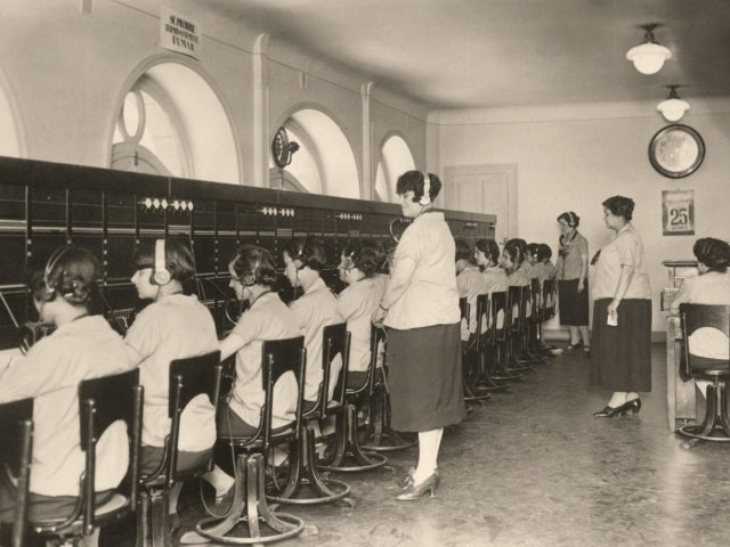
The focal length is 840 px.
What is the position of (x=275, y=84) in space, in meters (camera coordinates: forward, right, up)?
(7.20, -0.77, 1.62)

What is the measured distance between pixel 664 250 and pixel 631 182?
0.96 m

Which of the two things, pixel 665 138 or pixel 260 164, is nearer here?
pixel 260 164

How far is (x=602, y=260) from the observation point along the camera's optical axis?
586 centimetres

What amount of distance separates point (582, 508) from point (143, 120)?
163 inches

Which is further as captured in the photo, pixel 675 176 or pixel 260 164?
pixel 675 176

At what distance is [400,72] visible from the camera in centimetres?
865

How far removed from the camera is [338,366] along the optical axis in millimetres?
4177

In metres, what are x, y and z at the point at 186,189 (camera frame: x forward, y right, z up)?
(4.59, -0.97, 0.46)

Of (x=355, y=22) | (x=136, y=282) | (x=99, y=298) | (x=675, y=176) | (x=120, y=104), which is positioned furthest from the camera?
(x=675, y=176)

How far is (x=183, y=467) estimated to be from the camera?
3118 mm

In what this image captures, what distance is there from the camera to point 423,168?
1113cm

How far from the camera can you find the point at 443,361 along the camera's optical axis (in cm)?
418

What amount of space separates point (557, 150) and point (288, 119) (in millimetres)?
4546

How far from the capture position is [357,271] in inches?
188

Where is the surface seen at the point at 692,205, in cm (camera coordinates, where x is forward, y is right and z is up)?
(1055, 413, 86)

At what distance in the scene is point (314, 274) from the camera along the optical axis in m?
4.40

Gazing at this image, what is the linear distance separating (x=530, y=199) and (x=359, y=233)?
4707 millimetres

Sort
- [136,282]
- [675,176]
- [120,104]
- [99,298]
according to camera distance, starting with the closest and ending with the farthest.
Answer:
[136,282] → [99,298] → [120,104] → [675,176]

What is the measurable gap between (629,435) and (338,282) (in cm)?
235

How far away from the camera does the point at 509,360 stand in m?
8.45

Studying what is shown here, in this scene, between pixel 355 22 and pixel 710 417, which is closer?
pixel 710 417

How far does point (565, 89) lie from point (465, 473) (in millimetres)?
6307
